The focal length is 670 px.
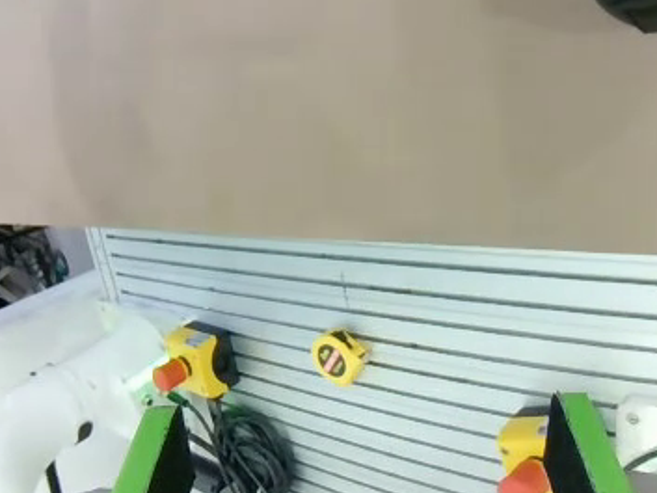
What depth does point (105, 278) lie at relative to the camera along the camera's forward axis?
1051mm

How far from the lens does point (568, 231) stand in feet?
1.246

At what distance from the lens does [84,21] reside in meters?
0.615

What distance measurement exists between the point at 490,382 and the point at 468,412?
0.169ft

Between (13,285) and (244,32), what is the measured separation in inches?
125.71

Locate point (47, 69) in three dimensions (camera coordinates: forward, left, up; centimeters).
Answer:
(68.9, 31.2, 19.3)

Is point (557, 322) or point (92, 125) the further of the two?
point (92, 125)

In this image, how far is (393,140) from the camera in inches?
17.19

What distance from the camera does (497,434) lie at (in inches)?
25.56

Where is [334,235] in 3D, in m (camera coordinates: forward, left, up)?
(0.501, -0.004, 0.008)

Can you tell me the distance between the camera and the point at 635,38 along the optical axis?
0.313 metres

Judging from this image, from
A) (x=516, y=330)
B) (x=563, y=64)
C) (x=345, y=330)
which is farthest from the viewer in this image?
(x=345, y=330)

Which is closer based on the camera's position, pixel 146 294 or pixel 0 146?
pixel 0 146

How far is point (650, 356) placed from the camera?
1.683ft

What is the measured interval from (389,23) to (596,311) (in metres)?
0.297

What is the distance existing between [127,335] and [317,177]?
573 millimetres

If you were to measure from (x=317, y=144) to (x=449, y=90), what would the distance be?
11.7 cm

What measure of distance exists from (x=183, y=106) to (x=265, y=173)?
103 mm

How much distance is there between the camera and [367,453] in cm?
78.9

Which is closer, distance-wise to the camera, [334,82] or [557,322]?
[334,82]

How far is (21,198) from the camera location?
0.839 m

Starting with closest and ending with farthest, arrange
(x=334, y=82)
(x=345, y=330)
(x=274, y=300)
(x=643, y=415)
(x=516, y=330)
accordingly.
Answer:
(x=334, y=82) → (x=643, y=415) → (x=516, y=330) → (x=345, y=330) → (x=274, y=300)

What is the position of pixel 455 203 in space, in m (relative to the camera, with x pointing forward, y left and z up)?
(0.423, -0.080, 0.027)
